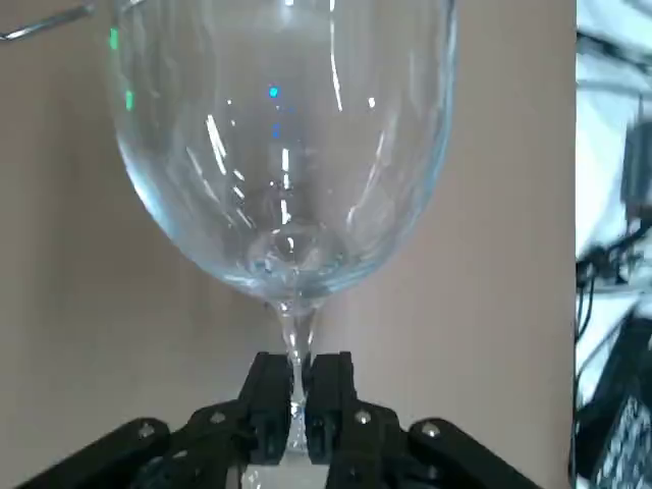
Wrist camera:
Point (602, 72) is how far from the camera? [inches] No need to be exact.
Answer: 17
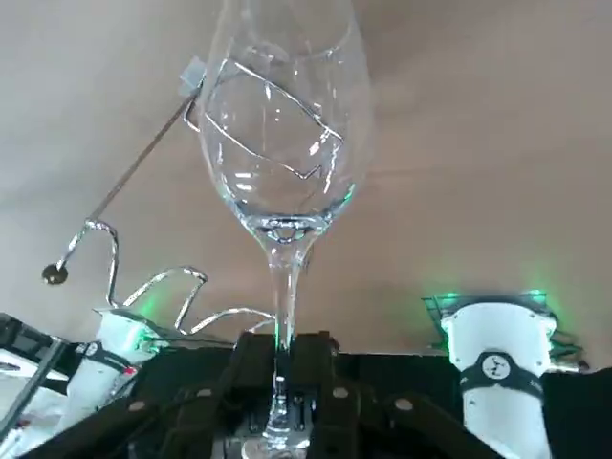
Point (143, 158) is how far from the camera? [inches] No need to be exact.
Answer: 21
